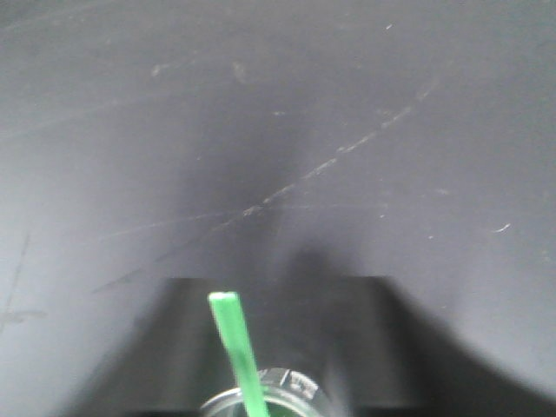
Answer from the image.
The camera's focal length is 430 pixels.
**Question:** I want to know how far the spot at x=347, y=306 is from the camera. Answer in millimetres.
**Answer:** About 184 millimetres.

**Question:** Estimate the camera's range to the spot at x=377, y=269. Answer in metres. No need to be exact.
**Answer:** About 0.18 metres.

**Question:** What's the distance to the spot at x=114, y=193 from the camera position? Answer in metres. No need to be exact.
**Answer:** About 0.20 metres.

